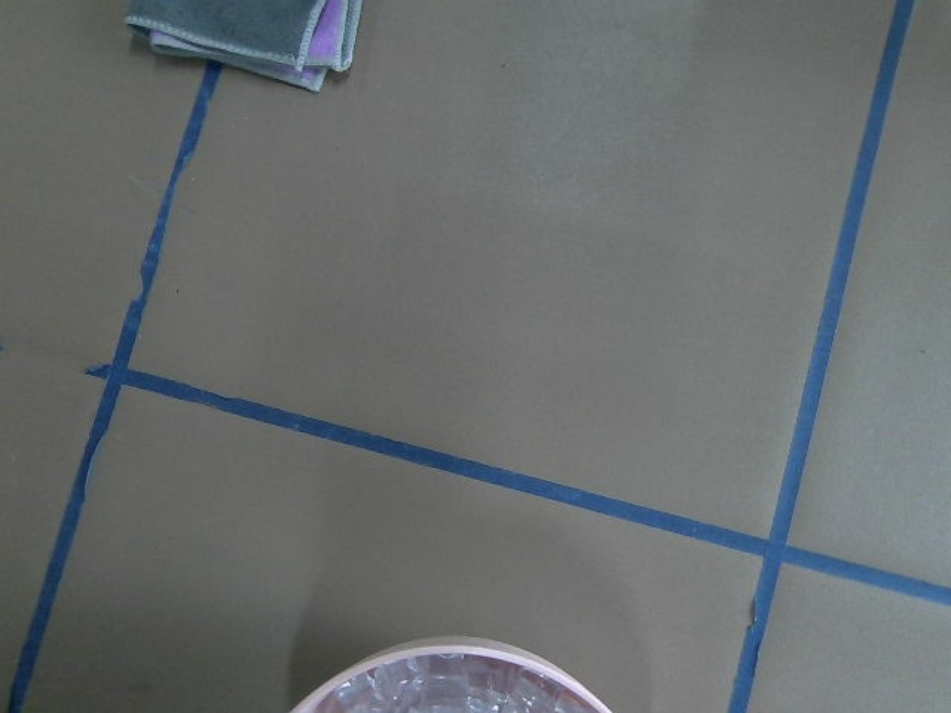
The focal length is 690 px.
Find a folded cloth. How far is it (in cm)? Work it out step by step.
Pixel: (245, 30)
Opposite edges: (150, 46), (354, 46)
Span in pixels = 354 - 150 = 204 px
Physical span ≈ 12.4 cm
Distance = focal length × physical span / span in pixels = 690 × 12.4 / 204 = 41.9 cm
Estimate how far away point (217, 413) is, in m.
0.412
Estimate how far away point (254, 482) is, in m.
0.408
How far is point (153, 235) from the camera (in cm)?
42.2
